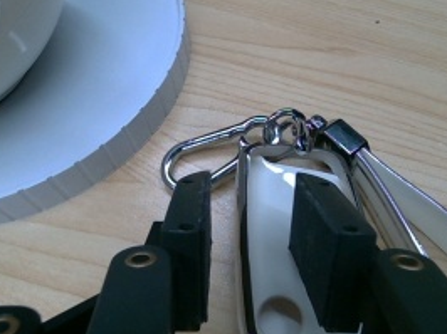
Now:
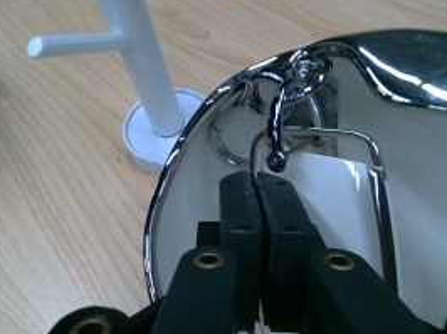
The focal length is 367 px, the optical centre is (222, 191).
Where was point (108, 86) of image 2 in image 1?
out of view
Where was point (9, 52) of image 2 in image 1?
out of view
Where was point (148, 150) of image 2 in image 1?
out of view
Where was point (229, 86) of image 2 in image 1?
moved
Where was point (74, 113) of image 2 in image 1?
out of view
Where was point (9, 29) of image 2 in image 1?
out of view
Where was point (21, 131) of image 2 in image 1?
out of view
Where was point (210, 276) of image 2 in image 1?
on the gripper
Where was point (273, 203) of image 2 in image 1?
on the gripper
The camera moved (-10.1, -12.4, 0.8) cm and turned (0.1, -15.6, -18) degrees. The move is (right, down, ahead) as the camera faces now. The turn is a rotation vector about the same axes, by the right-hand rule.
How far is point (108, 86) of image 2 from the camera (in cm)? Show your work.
Same point in image 1: out of view, so can't triangulate
Estimated depth ≈ 26.9 cm
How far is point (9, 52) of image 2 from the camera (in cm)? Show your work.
Same point in image 1: out of view, so can't triangulate
Estimated depth ≈ 30.7 cm
